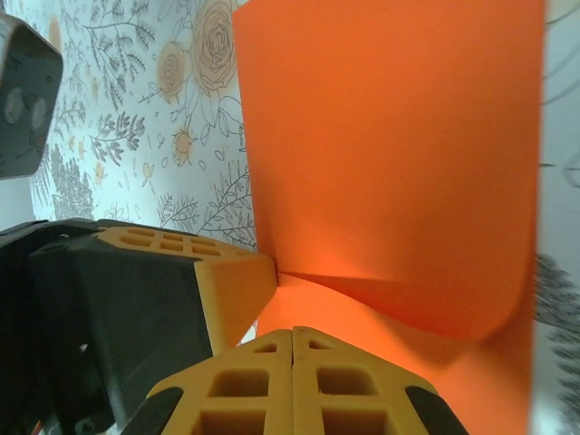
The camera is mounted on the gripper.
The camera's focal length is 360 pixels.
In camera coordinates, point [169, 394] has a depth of 6 cm.
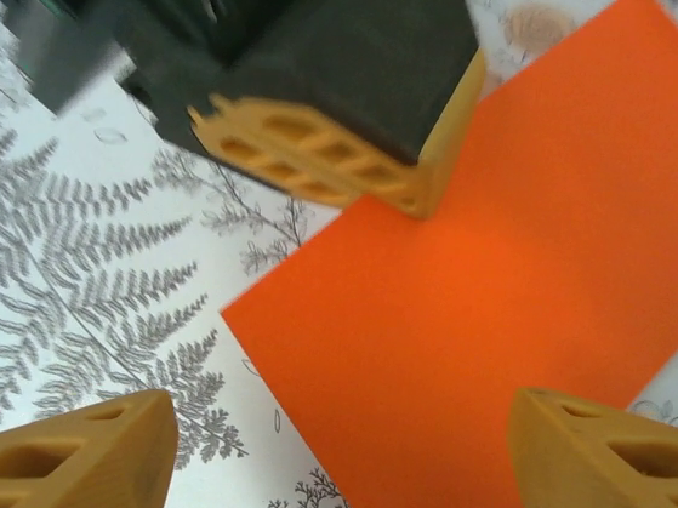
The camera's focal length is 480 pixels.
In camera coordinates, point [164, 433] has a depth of 9 cm.
